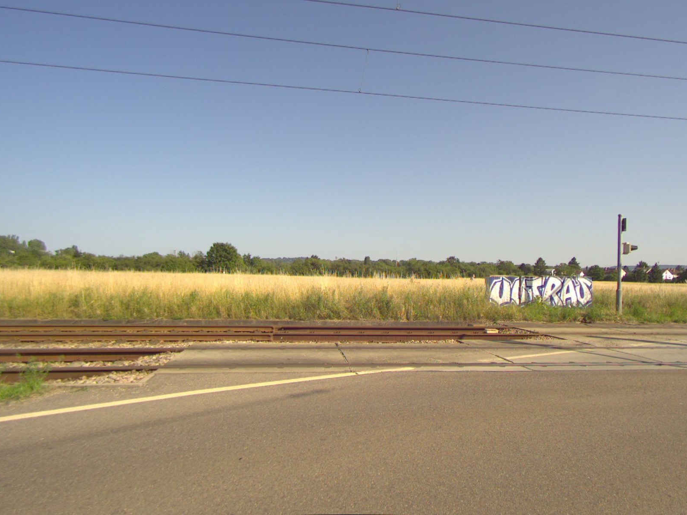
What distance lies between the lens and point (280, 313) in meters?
11.8

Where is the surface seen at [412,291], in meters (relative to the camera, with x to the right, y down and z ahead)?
(2.08, 0.98, 12.68)

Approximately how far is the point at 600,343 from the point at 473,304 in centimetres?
481

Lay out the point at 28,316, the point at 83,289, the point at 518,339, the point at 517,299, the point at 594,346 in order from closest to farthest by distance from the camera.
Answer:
the point at 594,346 < the point at 518,339 < the point at 28,316 < the point at 83,289 < the point at 517,299

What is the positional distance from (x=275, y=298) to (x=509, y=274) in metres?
8.43

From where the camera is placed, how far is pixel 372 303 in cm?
1240

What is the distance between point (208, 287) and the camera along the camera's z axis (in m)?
12.0

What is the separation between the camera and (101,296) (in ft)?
38.0

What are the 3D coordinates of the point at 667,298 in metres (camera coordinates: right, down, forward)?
(11.81, 1.42, 15.19)

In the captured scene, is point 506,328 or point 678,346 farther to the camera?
point 506,328

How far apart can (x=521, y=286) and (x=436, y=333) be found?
22.5ft

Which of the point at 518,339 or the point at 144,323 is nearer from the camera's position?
the point at 518,339

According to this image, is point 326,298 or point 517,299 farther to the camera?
point 517,299

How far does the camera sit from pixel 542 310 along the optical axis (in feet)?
41.6

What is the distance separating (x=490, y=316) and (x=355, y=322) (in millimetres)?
4303

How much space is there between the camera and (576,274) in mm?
15478

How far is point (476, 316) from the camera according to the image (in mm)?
12445

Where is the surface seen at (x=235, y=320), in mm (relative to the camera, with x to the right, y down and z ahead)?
(-2688, 1500, 10570)

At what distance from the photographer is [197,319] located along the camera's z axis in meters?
10.4

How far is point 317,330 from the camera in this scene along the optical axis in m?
9.31

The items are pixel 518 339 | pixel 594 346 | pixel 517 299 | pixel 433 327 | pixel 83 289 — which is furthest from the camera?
pixel 517 299

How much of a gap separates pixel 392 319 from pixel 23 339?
27.6ft

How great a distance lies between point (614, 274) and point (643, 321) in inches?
69.9
